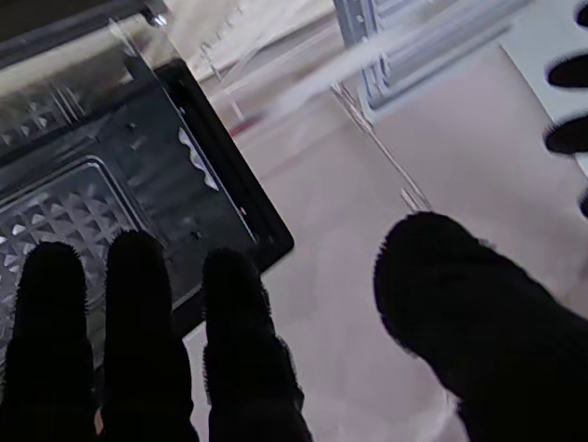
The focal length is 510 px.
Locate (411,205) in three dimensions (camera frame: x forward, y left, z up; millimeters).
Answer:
(858, -178, 27)

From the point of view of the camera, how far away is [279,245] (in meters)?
0.39

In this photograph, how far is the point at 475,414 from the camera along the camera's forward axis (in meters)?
0.07

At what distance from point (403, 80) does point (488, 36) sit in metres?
0.12

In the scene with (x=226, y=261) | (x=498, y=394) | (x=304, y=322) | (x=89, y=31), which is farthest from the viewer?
(x=304, y=322)

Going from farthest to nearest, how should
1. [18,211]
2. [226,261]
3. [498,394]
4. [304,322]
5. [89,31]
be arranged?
[304,322], [18,211], [89,31], [226,261], [498,394]

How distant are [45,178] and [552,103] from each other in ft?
3.13

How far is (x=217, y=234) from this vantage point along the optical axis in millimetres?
366

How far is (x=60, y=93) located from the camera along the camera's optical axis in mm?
311

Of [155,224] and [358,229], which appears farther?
[358,229]

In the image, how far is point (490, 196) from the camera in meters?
0.92

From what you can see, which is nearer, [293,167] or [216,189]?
[216,189]

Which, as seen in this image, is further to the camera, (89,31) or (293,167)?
(293,167)

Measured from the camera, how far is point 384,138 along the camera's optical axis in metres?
0.86

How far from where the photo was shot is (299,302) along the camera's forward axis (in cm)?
74.2

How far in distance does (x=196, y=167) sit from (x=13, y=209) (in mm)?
132

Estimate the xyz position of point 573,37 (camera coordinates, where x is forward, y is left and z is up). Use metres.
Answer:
(1.075, -0.519, 0.352)

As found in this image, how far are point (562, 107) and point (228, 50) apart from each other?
0.73m

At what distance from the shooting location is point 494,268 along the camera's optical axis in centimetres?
8.3

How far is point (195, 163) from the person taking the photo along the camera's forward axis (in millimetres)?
366

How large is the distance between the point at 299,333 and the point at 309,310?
37 millimetres

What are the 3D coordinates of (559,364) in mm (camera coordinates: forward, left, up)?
(69, -30, -16)

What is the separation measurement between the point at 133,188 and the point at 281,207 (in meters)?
0.43
